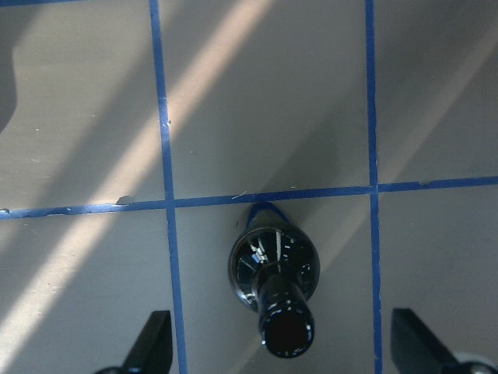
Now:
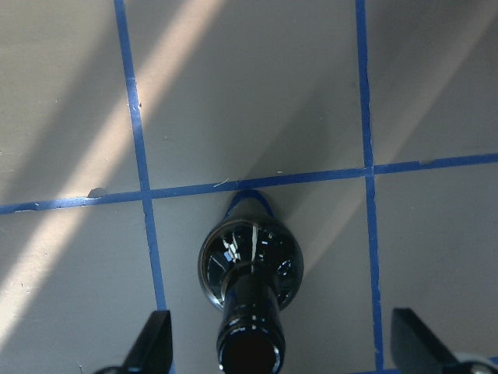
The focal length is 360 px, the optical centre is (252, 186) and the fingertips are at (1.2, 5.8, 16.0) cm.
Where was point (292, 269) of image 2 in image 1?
[311, 272]
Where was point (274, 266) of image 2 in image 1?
[295, 267]
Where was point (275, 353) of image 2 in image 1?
[307, 329]
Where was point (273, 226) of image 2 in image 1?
[294, 232]
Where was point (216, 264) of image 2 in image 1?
[245, 265]
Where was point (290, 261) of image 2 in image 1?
[309, 264]
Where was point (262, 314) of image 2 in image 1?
[295, 299]
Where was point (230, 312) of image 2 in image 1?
[267, 300]
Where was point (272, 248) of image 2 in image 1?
[294, 252]
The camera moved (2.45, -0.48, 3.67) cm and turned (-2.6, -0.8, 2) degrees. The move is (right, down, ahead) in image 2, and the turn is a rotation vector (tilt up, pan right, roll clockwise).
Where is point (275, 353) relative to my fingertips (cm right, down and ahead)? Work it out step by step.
Same point in image 1: (307, 329)
Lens distortion: small
Corrected for the turn = (307, 329) rotated by (2.6, 0.8, -2) degrees = (316, 309)
Parallax in y = 309 - 353 = -44 px
Pixels from centre = 309 - 186 = 123 px
Depth = (focal length × move down - pixels from centre × move ahead) / parallax = (360 × (-0.48) - 123 × 3.67) / (-44) = (-172.8 - 451.41) / (-44) = -624.21 / (-44) = 14.2 cm
Right of the camera = (x - centre x) × depth / focal length = (275 - 252) × 14.2 / 360 = 0.9 cm
Down from the camera = (y - centre y) × depth / focal length = (353 - 186) × 14.2 / 360 = 6.6 cm
From the fingertips = (right, down, depth) - fingertips = (0.9, 6.6, 14.2) - (1.2, 5.8, 16.0) = (-0.3, 0.8, -1.8) cm
Between the fingers? yes
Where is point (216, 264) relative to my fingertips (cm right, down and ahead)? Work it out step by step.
Same point in image 1: (245, 265)
Lens distortion: small
Corrected for the turn = (245, 265) rotated by (2.6, 0.8, -2) degrees = (253, 248)
Parallax in x = 253 - 216 = 37 px
Pixels from centre = 253 - 252 = 1 px
Depth = (focal length × move right - pixels from centre × move ahead) / parallax = (360 × 2.45 - 1 × 3.67) / 37 = (882 - 3.67) / 37 = 878.33 / 37 = 23.7 cm
Right of the camera = (x - centre x) × depth / focal length = (216 - 252) × 23.7 / 360 = -2.4 cm
Down from the camera = (y - centre y) × depth / focal length = (264 - 186) × 23.7 / 360 = 5.1 cm
From the fingertips = (right, down, depth) - fingertips = (-2.4, 5.1, 23.7) - (1.2, 5.8, 16.0) = (-3.6, -0.7, 7.7) cm
Between the fingers? no
